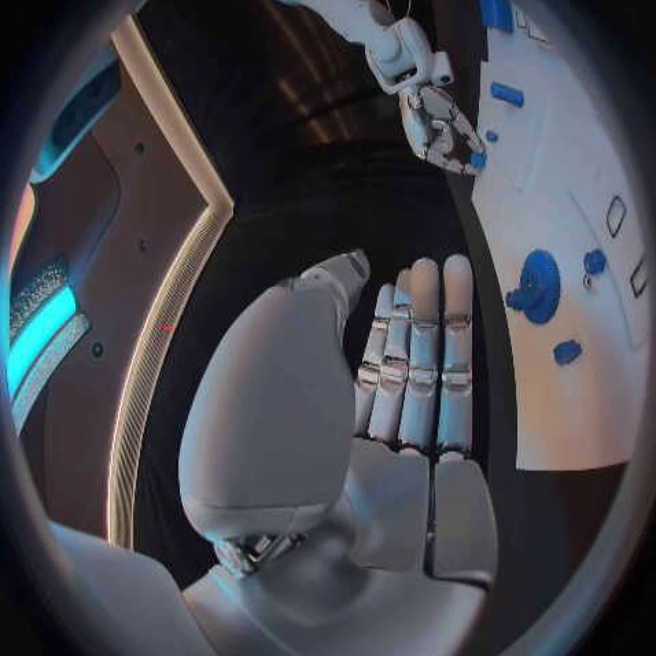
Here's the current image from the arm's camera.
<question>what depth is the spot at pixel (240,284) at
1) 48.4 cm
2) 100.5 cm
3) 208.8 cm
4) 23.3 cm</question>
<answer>2</answer>
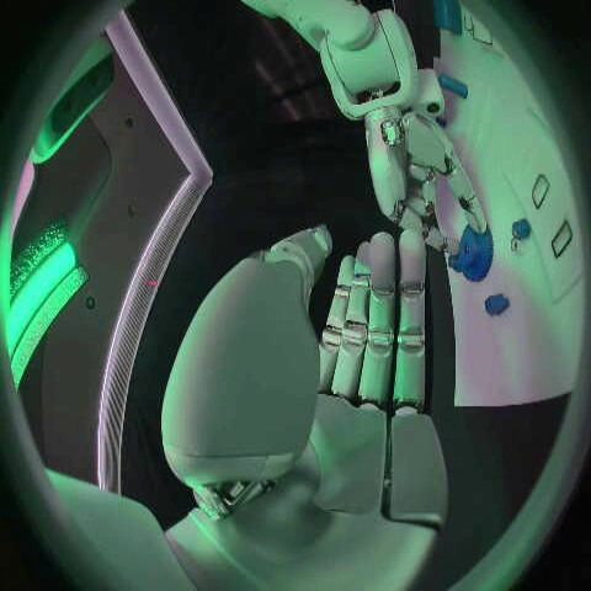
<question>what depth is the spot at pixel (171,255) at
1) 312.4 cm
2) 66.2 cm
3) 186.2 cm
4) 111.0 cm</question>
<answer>4</answer>
